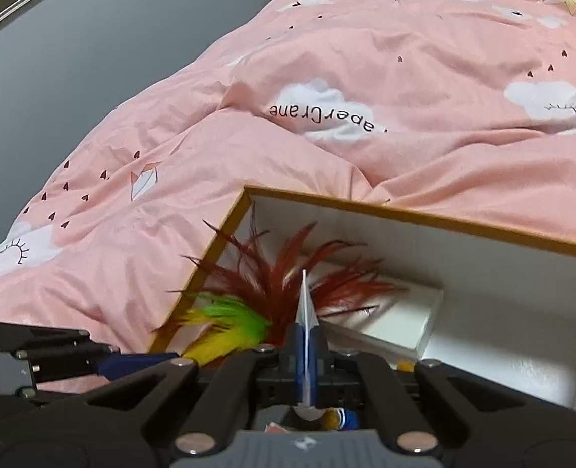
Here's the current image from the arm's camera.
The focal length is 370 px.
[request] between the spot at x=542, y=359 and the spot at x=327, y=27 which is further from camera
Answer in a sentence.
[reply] Ranking the spot at x=542, y=359 and the spot at x=327, y=27 by depth, the farther comes out as the spot at x=327, y=27.
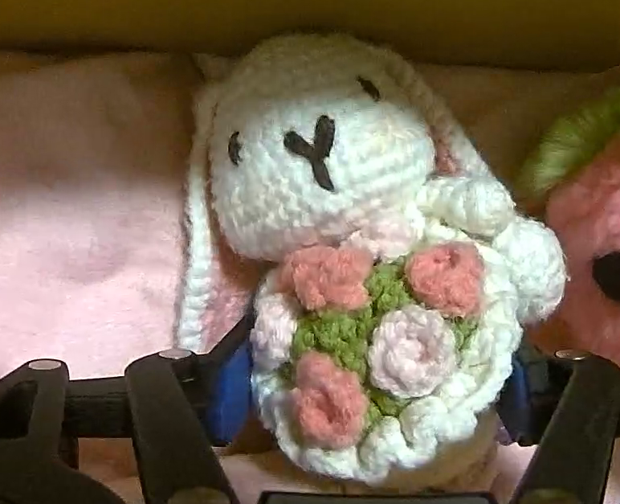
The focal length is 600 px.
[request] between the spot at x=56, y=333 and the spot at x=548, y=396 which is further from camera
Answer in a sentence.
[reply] Ranking the spot at x=56, y=333 and the spot at x=548, y=396 by depth, the farther comes out as the spot at x=56, y=333.
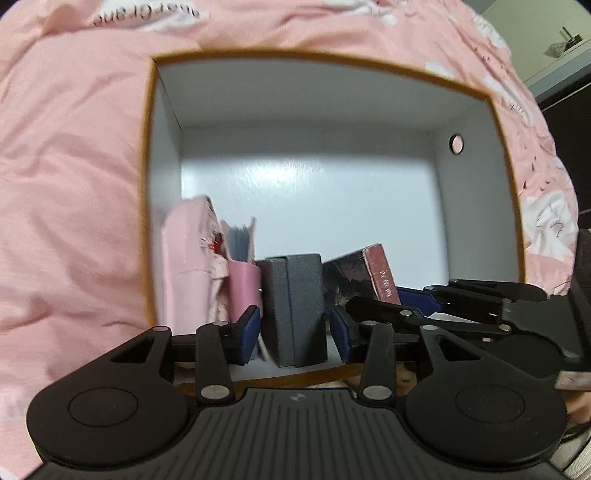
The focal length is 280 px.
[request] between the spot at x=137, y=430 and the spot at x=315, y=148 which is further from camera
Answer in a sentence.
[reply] Ranking the spot at x=137, y=430 and the spot at x=315, y=148 by depth, the farther comes out as the spot at x=315, y=148.
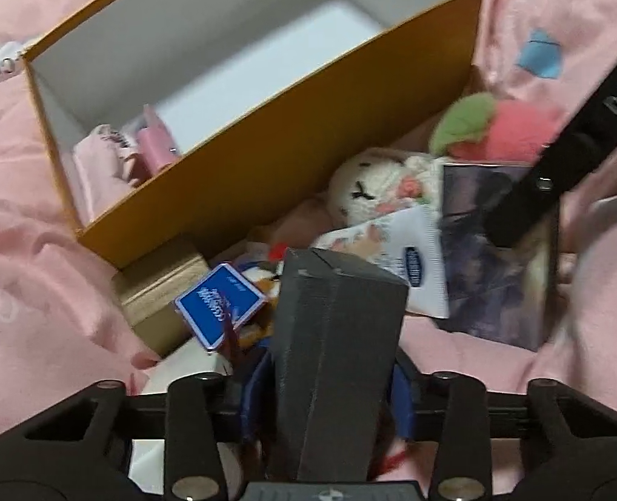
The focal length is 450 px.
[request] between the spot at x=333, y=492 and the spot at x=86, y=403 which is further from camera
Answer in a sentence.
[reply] Ranking the spot at x=333, y=492 and the spot at x=86, y=403 by depth, the farther comes out as the spot at x=86, y=403.
